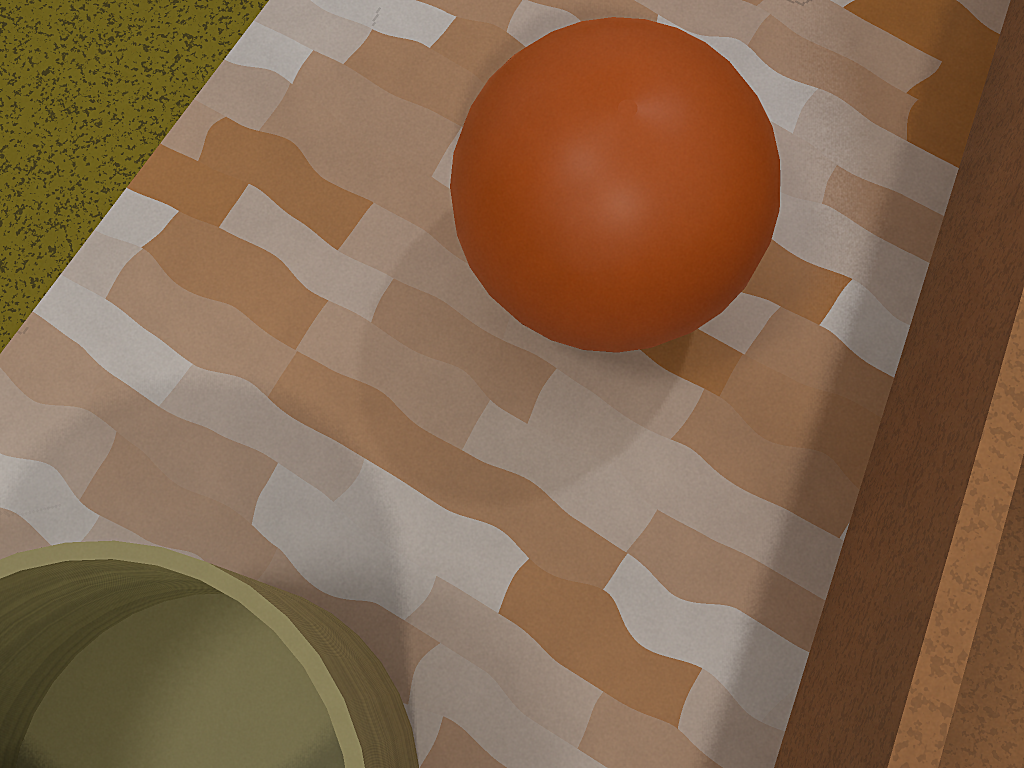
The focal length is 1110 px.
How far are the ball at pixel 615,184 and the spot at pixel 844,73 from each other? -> ~4.5 inches.
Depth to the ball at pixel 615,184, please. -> ~8.2 inches.
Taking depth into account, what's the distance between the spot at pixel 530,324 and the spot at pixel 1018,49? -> ~5.4 inches.
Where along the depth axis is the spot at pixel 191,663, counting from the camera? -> ~9.8 inches.
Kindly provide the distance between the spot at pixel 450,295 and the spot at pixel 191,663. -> ~4.1 inches.
